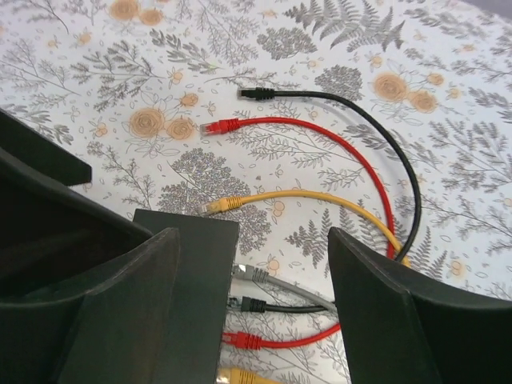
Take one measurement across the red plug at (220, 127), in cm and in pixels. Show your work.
Actual span ≈ 4.5 cm
Edge pixels: (201, 132), (239, 123)
Span in pixels = √((239 − 201)² + (132 − 123)²) = 39 px
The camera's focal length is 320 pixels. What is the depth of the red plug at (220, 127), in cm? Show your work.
Depth = focal length × actual span ÷ span in pixels = 320 × 4.5 ÷ 39 = 36.9 cm
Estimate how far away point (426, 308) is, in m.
0.063
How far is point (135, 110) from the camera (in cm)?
36.3
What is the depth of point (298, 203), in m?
0.325
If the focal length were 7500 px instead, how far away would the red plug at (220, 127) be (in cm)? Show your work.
Depth = focal length × actual span ÷ span in pixels = 7500 × 4.5 ÷ 39 = 865.4 cm
